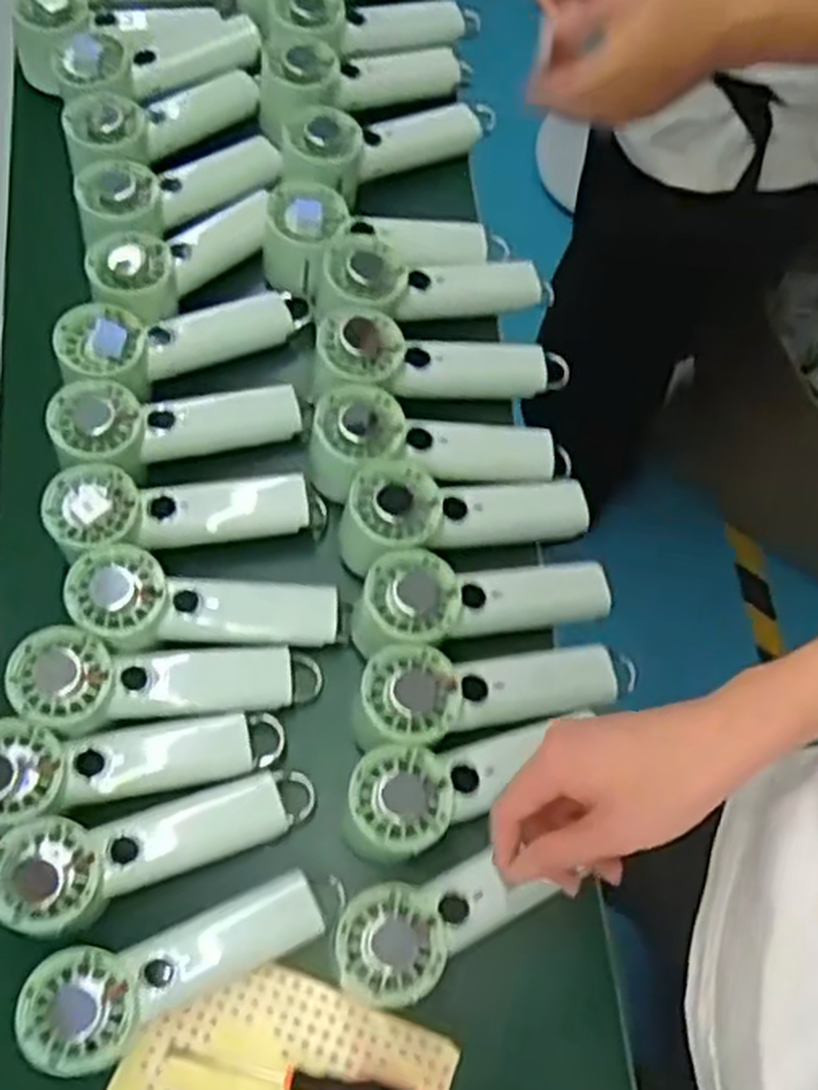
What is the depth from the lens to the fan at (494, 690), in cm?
60.7
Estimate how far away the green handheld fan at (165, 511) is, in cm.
63.6
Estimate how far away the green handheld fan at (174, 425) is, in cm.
66.3
